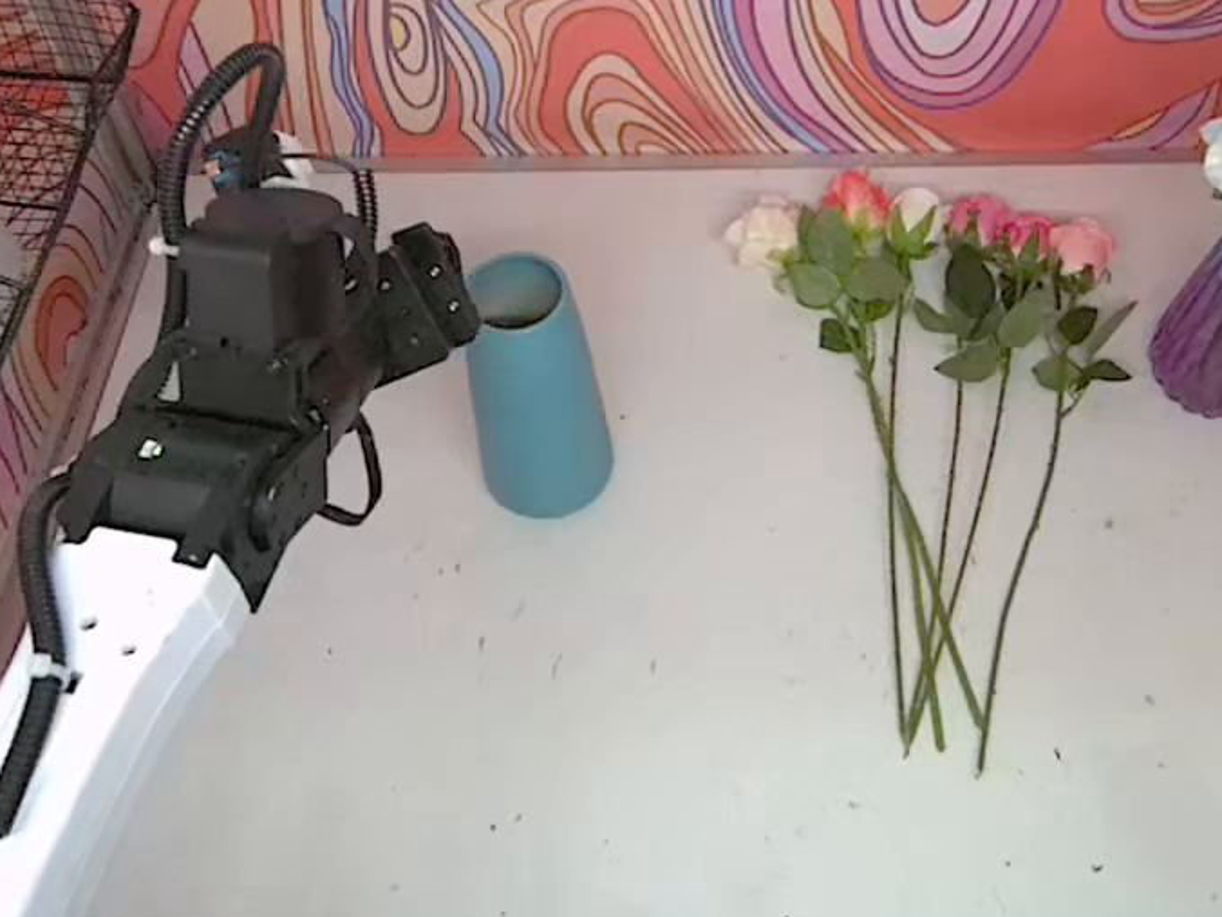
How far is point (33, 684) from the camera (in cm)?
44.7
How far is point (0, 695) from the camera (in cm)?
45.8
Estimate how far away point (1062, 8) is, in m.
1.17
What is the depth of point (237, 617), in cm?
51.0
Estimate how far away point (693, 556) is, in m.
0.99
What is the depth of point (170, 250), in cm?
54.1
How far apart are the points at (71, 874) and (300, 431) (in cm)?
18.4
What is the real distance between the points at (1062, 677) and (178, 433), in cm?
63.9
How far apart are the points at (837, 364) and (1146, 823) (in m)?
0.41
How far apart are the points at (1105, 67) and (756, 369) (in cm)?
42.3
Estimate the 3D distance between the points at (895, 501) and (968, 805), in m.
0.23
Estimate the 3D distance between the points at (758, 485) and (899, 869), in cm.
29.1
